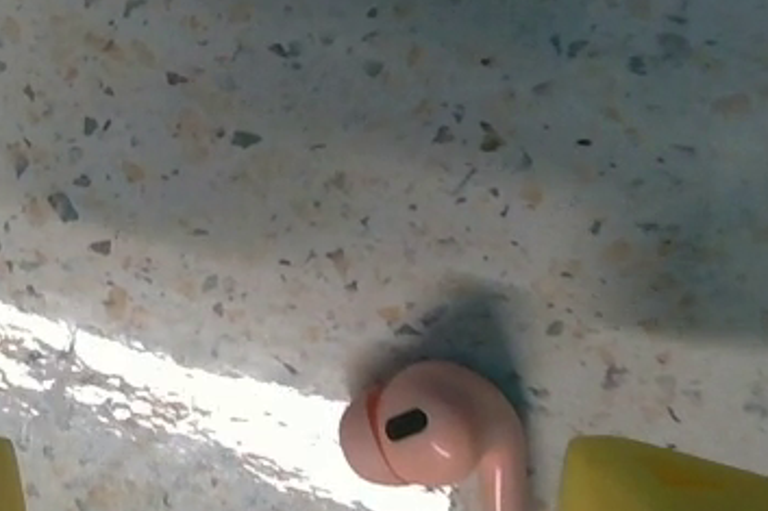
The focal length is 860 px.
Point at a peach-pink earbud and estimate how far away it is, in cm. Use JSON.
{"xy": [438, 425], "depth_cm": 10.1}
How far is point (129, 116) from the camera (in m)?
0.113
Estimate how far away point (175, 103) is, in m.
0.111
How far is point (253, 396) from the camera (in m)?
0.121
